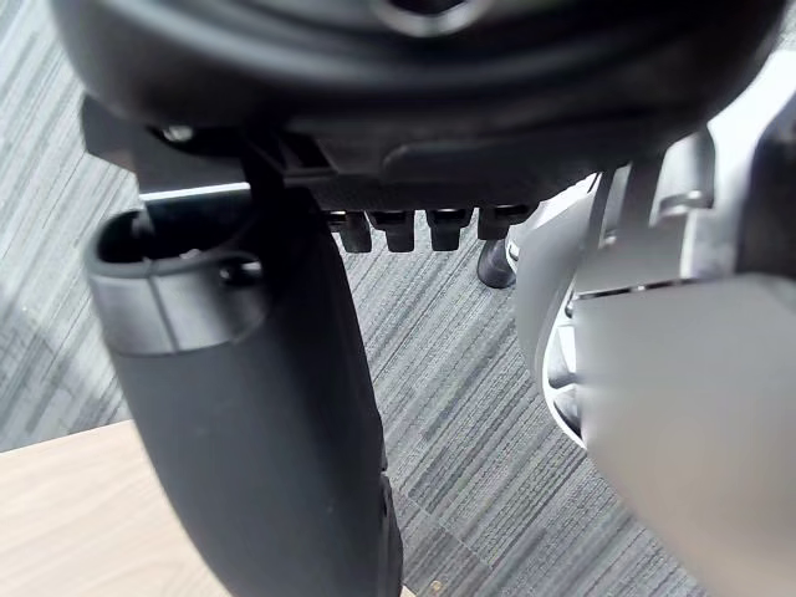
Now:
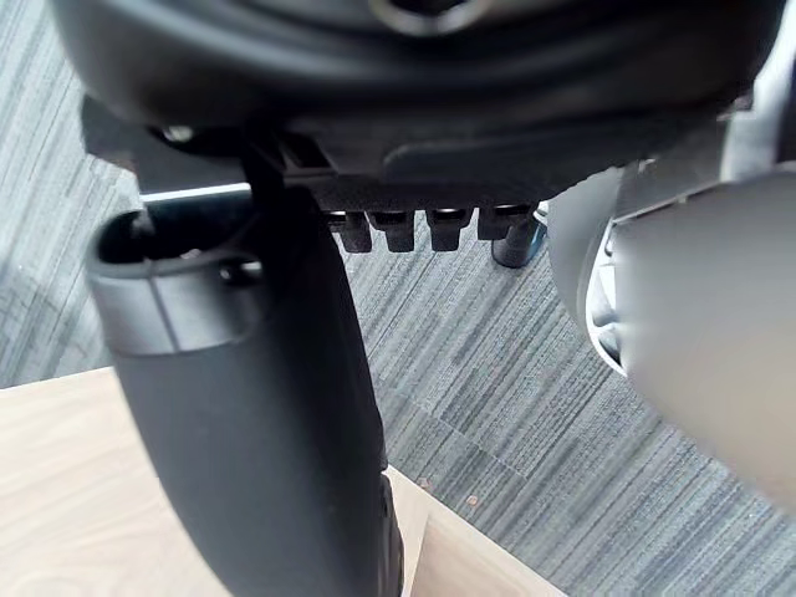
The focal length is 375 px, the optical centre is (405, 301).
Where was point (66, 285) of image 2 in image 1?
[64, 330]
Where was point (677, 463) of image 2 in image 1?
[645, 565]
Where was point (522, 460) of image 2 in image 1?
[489, 548]
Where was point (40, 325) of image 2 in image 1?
[35, 365]
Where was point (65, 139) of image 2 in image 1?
[79, 194]
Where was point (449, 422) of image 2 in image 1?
[417, 500]
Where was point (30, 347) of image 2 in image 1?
[24, 385]
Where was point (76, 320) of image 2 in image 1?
[69, 363]
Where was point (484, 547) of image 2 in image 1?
out of view
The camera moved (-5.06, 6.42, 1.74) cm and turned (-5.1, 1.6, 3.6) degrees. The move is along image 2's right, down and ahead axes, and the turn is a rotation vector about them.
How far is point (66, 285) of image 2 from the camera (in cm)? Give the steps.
Match in image 1: (64, 330)
Lens distortion: small
Without the rotation = (64, 330) rotated by (5.1, -1.6, -3.6) degrees = (48, 319)
Disparity in y = 319 - 285 = 34 px
Pixels from centre = 319 - 301 = 18 px
Depth = (focal length · move down - pixels from centre · move ahead) / disparity = (375 · 6.42 - 18 · 1.74) / 34 = (2407.5 - 31.32) / 34 = 2376.18 / 34 = 69.9 cm
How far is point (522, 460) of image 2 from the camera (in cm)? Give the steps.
Match in image 1: (489, 548)
Lens distortion: small
Without the rotation = (489, 548) rotated by (5.1, -1.6, -3.6) degrees = (488, 496)
Disparity in y = 496 - 460 = 36 px
Pixels from centre = 496 - 301 = 195 px
Depth = (focal length · move down - pixels from centre · move ahead) / disparity = (375 · 6.42 - 195 · 1.74) / 36 = (2407.5 - 339.3) / 36 = 2068.2 / 36 = 57.4 cm
